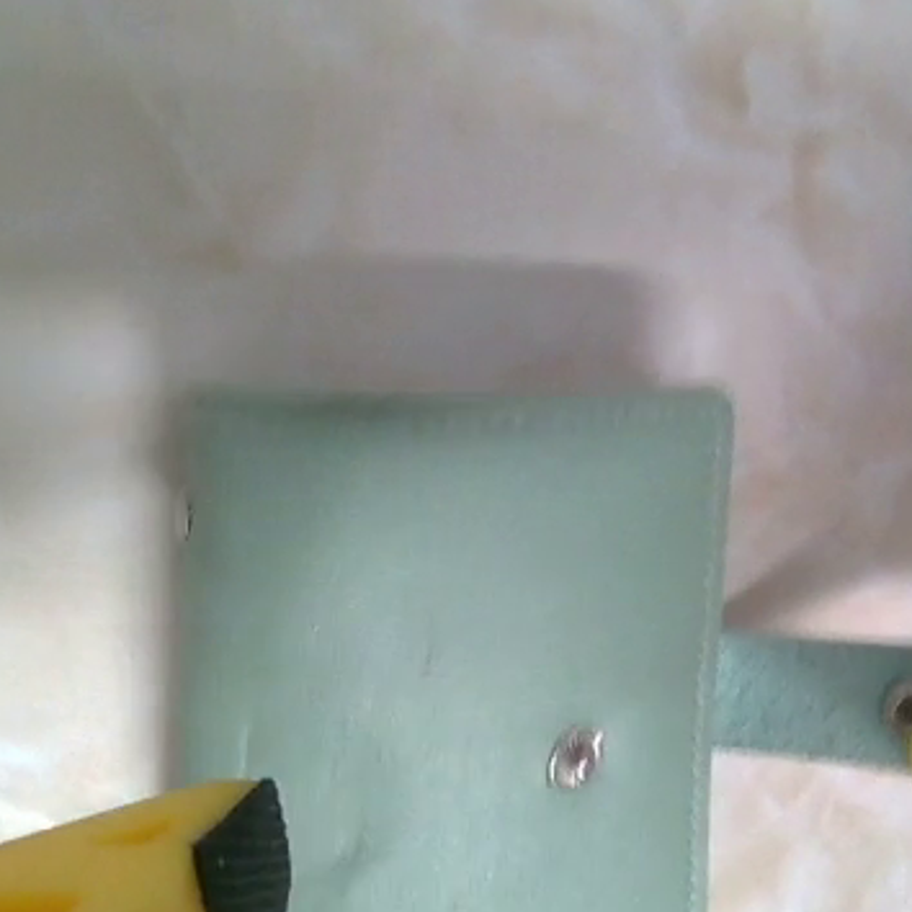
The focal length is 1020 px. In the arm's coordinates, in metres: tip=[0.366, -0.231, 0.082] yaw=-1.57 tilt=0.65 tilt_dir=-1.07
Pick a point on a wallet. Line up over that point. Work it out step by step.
Wallet: pixel (449, 601)
Where the gripper would land: (412, 683)
Offset right in the image ≈ 0.005 m
Offset up in the image ≈ 0.011 m
Image right, in the arm's axes = (cos(yaw), sin(yaw)) = (cos(-1.57), sin(-1.57)) = (0.001, -1.000)
Image up, in the arm's axes = (-sin(yaw), cos(yaw)) = (1.000, 0.001)
Move = offset right · image right + offset up · image up = 0.005 · (0.001, -1.000) + 0.011 · (1.000, 0.001) = (0.011, -0.005) m
Goal = tip + move = (0.366, -0.231) + (0.011, -0.005) = (0.377, -0.236) m
Length of the move = √(0.011² + (-0.005)²) = 0.012 m
Lined up before the move (within 0.02 m)? 0.012 < 0.02, so yes
